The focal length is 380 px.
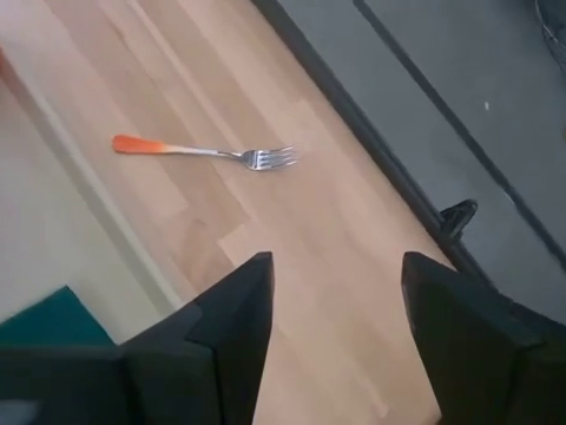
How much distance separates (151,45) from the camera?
1.529 ft

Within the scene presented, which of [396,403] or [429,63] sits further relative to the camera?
[429,63]

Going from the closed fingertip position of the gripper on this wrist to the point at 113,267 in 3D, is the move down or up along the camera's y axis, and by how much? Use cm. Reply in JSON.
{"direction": "down", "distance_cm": 3.5}

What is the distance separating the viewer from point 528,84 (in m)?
2.246

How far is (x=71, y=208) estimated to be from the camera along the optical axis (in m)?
0.379

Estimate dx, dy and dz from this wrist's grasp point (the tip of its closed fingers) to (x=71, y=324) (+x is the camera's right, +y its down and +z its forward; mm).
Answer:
(-203, 82, 240)

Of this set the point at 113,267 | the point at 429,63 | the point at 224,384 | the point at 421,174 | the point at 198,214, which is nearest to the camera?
the point at 224,384

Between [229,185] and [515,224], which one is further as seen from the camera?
[515,224]

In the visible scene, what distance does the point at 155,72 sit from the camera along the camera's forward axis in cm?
45.7

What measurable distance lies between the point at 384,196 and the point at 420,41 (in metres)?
1.854

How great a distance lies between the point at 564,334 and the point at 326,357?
38.4 centimetres

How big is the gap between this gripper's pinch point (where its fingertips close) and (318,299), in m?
0.340

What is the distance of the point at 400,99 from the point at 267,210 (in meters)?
1.602

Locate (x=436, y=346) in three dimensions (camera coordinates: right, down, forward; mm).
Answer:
(34, 29, 84)

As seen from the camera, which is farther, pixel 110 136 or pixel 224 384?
pixel 110 136

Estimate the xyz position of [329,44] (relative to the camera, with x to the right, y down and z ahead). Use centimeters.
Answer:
(21.9, -78.9, 179.0)

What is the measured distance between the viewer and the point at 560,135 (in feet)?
7.202

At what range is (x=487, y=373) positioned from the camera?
0.214 ft

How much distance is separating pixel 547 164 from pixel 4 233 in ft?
8.049

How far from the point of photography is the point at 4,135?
37.9 cm

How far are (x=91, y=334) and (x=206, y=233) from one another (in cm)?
14.3

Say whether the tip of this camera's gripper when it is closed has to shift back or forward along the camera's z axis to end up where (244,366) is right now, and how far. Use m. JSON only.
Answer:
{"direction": "back", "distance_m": 0.027}

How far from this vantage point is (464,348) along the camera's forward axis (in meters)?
0.073

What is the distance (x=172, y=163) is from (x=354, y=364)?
0.989 ft

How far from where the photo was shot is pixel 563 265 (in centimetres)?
188.2

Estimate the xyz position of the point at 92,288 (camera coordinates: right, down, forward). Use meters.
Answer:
(-0.178, 0.071, 0.365)

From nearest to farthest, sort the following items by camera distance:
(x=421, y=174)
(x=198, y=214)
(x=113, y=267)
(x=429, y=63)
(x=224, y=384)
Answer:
(x=224, y=384), (x=113, y=267), (x=198, y=214), (x=421, y=174), (x=429, y=63)
